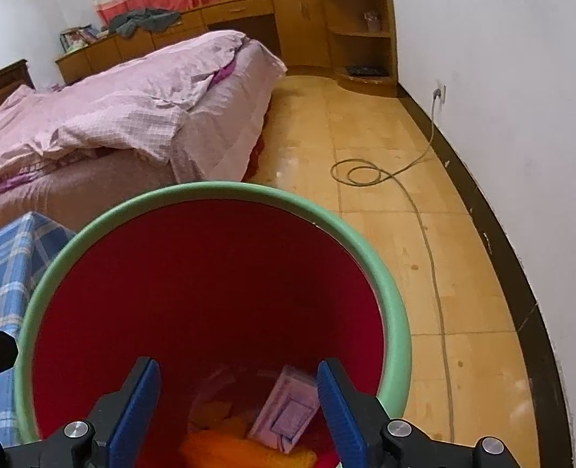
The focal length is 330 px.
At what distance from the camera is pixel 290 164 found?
146.6cm

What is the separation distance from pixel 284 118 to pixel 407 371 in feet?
6.329

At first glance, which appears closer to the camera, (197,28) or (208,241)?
(208,241)

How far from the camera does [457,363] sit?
683 mm

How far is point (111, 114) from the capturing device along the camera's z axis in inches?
26.24

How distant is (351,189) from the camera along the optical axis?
1268mm

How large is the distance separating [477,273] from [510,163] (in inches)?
13.27

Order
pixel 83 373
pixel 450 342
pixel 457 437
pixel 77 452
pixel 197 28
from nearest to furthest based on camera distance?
pixel 77 452, pixel 83 373, pixel 457 437, pixel 450 342, pixel 197 28

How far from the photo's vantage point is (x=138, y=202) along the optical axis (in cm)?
23.3

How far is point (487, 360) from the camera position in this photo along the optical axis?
0.674m

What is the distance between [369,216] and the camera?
1.135 metres

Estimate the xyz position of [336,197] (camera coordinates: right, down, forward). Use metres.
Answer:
(0.181, -0.138, 1.238)

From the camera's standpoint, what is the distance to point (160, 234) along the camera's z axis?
0.249 metres

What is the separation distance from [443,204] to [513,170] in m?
0.389

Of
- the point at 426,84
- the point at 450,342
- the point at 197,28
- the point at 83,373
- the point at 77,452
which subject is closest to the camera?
the point at 77,452

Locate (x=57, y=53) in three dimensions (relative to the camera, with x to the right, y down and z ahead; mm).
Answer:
(-2308, -2053, 2543)

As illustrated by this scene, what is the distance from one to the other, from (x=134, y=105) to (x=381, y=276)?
0.735m

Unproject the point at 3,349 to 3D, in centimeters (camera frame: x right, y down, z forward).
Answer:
(-12.5, 4.8, 10.1)

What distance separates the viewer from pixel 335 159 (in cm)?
146.8

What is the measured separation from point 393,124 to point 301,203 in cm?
171.7

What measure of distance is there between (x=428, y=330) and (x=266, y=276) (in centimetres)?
65.0

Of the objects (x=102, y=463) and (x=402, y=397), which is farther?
(x=402, y=397)

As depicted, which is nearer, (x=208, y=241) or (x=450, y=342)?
(x=208, y=241)
